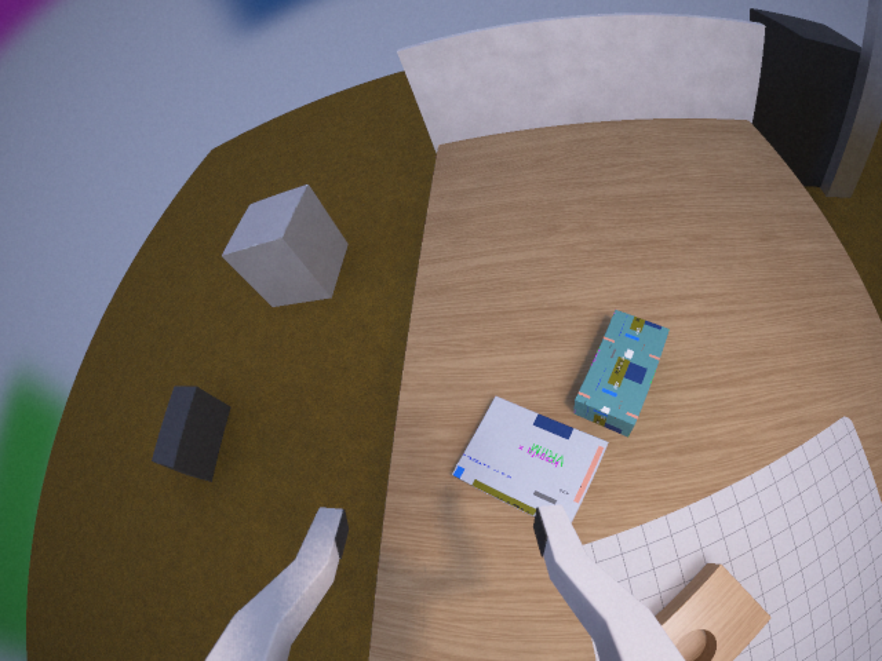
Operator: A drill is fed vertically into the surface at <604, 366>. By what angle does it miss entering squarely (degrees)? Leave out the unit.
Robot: 0
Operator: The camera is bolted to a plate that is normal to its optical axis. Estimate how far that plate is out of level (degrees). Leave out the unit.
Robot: 36
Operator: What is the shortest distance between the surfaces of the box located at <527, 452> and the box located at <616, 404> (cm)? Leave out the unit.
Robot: 1.9
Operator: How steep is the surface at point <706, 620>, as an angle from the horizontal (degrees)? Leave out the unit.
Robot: 0
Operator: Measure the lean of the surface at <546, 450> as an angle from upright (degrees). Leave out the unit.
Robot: 90
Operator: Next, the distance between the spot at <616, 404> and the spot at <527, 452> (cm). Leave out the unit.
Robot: 10.2
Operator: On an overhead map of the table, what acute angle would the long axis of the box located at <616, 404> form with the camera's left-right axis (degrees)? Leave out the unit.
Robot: 56
